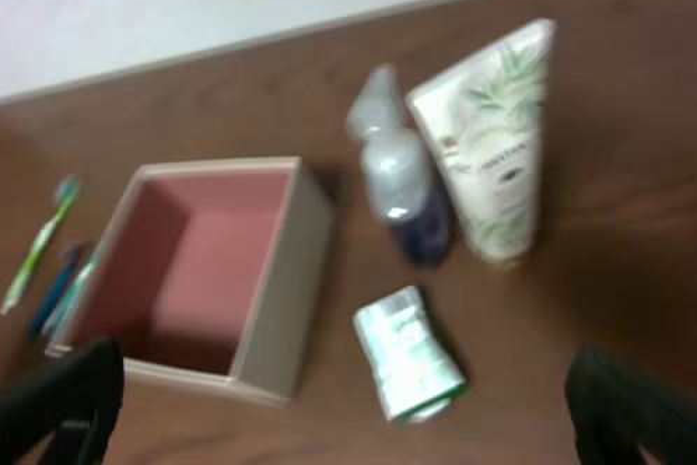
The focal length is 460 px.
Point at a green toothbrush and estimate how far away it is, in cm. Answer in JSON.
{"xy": [69, 186], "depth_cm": 64.2}
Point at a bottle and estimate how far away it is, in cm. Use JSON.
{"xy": [407, 200], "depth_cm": 32.0}
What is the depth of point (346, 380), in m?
0.371
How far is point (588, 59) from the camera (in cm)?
44.6
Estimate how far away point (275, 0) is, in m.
0.614
